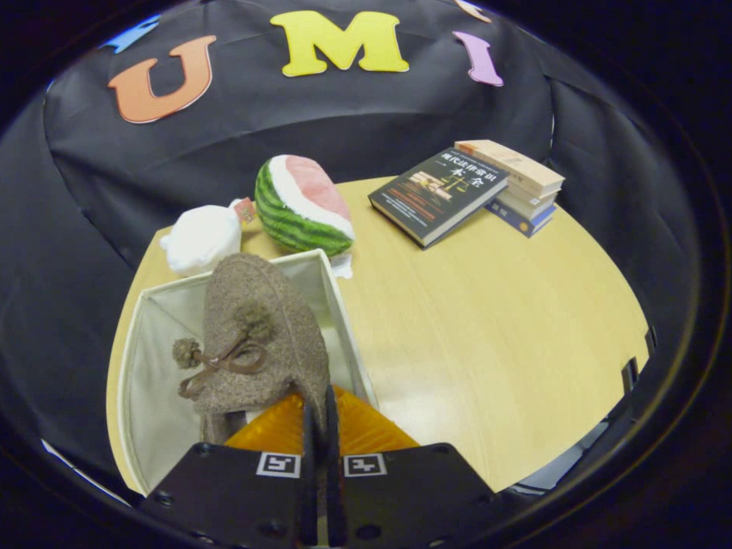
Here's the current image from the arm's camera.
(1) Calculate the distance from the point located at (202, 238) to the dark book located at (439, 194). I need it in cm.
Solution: 43.0
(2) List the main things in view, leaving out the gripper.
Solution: books, watermelon plush, white item, fabric bin, brown slipper-like item, wall letters
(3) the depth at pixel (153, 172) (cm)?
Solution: 44.6
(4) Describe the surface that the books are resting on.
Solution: a light wooden table
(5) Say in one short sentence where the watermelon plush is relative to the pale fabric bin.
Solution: The watermelon plush is just behind the pale fabric bin.
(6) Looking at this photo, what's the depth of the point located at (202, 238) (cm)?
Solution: 32.4
